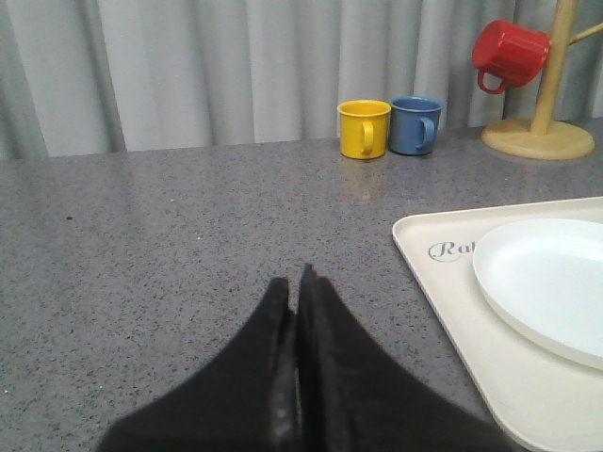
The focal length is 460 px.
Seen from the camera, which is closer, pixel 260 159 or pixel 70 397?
pixel 70 397

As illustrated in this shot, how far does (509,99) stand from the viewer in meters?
0.760

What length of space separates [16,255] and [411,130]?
49.7 cm

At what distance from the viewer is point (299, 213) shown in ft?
1.722

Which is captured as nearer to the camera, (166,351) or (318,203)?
(166,351)

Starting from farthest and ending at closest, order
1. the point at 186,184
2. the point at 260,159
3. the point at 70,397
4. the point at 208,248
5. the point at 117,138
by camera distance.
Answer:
the point at 117,138
the point at 260,159
the point at 186,184
the point at 208,248
the point at 70,397

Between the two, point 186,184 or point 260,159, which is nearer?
point 186,184

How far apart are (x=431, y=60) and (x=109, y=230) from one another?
1.674 ft

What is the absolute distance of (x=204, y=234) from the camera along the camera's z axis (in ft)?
1.608

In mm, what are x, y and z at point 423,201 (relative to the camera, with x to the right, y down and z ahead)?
(141, -4, 538)

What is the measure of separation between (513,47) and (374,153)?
0.217 metres

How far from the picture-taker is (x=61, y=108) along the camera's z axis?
681 mm

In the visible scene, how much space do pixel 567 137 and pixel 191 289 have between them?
0.574 metres

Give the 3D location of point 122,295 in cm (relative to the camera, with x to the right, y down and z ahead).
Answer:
(-15.7, 7.9, 40.5)

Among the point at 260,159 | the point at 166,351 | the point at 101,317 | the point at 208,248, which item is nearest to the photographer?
the point at 166,351

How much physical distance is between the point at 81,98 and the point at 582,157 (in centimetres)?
70.9

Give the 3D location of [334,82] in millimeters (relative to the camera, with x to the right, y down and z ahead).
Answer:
(49, -191, 720)

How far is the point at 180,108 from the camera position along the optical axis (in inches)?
27.44

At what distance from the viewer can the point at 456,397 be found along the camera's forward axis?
0.986ft

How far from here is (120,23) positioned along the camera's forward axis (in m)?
0.636

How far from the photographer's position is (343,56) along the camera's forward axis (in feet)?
2.267

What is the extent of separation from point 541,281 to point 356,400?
1.270 feet

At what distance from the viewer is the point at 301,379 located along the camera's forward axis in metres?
0.105
